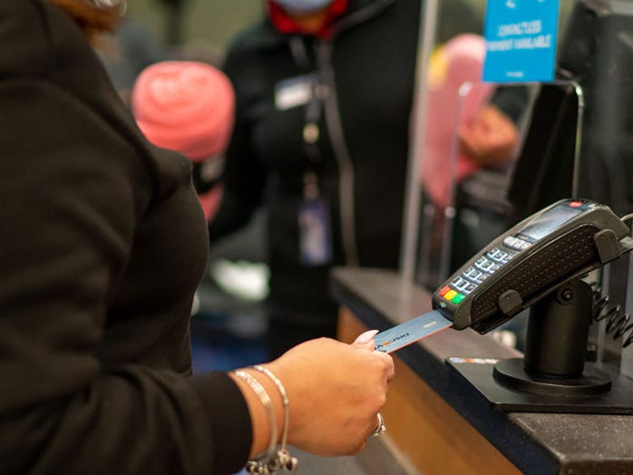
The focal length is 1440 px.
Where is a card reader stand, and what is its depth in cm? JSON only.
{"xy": [557, 365], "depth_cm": 149.4}
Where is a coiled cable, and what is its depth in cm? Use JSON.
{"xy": [632, 331], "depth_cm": 155.4}
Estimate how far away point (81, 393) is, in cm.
125.9
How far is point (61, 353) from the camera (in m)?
1.231
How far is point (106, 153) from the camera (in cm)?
125.3
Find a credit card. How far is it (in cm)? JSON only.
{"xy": [411, 331], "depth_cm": 145.9}
